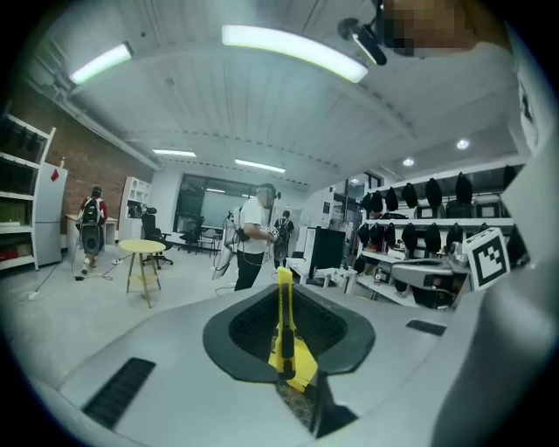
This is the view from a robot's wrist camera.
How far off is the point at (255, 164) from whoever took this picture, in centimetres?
About 288.0 centimetres from the camera.

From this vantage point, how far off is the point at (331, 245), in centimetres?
Close to 148.4 centimetres.

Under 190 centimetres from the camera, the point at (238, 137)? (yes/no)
no

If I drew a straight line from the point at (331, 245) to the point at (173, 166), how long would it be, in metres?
Roughly 5.423 metres.

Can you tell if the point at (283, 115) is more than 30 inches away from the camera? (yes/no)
yes

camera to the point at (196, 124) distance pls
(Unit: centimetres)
Around 198.2 centimetres.

